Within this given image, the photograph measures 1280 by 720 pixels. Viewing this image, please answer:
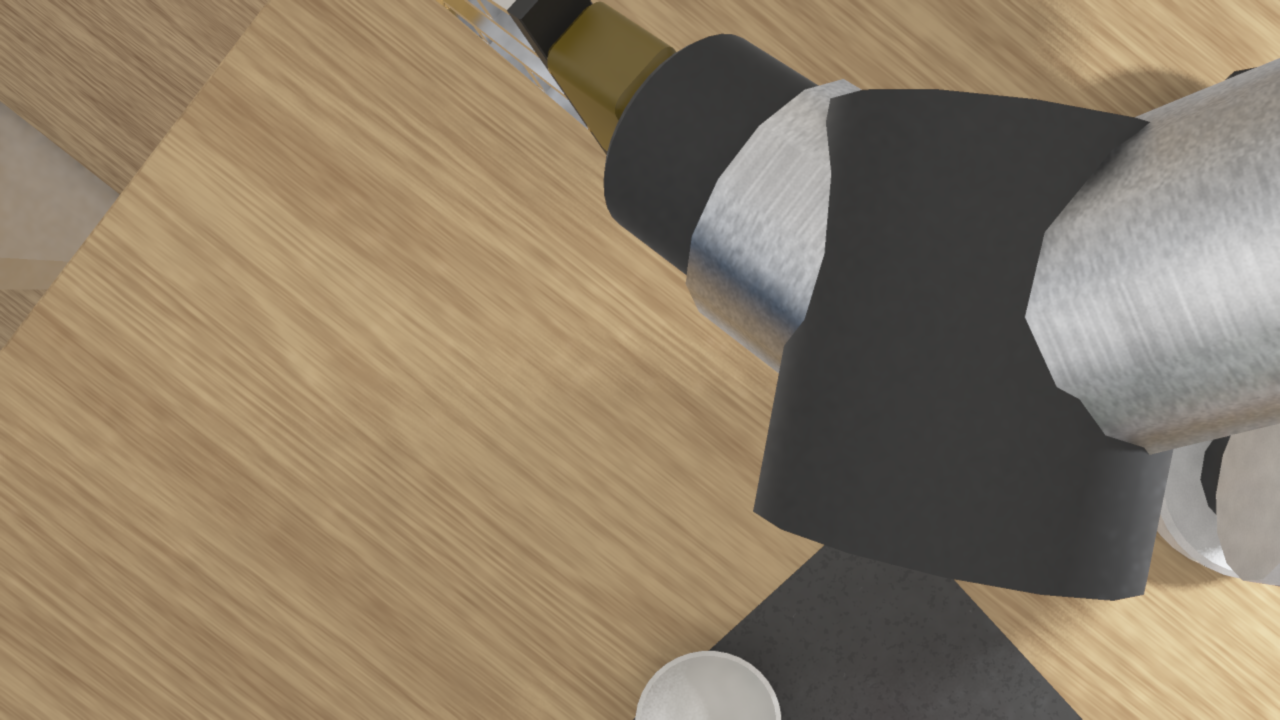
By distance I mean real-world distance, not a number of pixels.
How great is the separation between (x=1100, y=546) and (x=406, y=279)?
22.82 inches

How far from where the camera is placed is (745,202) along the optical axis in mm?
348

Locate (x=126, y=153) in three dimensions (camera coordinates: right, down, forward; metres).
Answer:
(-0.663, -0.267, 1.765)

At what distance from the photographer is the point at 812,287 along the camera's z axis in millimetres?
339

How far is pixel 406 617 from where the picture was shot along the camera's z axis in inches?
33.05

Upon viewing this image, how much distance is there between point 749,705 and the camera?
0.835m

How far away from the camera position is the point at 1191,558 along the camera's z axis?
0.818 meters

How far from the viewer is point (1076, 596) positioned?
31.2 cm

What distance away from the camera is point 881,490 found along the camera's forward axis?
1.027 ft

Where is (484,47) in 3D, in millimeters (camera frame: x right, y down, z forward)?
(-94, -188, 823)

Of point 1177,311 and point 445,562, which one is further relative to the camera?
point 445,562

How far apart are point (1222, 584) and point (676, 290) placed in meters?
0.379

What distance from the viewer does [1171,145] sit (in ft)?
0.952

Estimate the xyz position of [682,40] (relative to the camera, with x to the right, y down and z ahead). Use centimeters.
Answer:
(2.6, -19.2, 82.2)

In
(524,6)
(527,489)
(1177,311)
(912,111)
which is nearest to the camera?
(1177,311)

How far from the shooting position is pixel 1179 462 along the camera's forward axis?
798 mm

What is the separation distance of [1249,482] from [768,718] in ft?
1.007

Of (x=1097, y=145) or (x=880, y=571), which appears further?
(x=880, y=571)

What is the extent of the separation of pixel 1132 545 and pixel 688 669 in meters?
0.538

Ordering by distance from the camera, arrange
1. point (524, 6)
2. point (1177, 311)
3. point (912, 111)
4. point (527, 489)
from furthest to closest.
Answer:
point (527, 489) → point (524, 6) → point (912, 111) → point (1177, 311)

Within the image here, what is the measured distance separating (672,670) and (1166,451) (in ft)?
1.754

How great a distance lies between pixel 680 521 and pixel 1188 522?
0.978 ft
